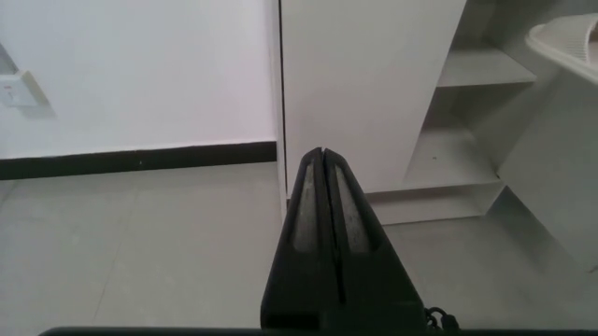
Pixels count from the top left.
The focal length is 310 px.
Is the floor at column 139, row 243 more distant from the camera than 0.28 m?
A) No
B) Yes
B
What is the depth value of point column 28, row 70?
A) 1.228 m
B) 0.612 m
B
Give the 3D distance separating the floor at column 139, row 243 and point column 517, row 307.
A) 0.784 m
B) 1.679 m
A
In this picture, how far from the camera is point column 494, row 97?
A) 0.406 m
B) 0.937 m
C) 0.617 m
C
Between point column 15, row 230 and point column 517, row 307, which is at greater depth?
A) point column 517, row 307
B) point column 15, row 230
B
Measure the straight-line distance from point column 28, row 70 to point column 15, row 230.
A) 3.126 m
B) 0.355 m
C) 1.513 m
D) 0.733 m
B
What's the distance to point column 498, row 244 from the camera position?
A) 0.674 m
B) 2.840 m
C) 5.833 m
D) 1.383 m
A
What's the depth of point column 463, row 98 in this frame?
A) 0.719 m
B) 0.341 m
A
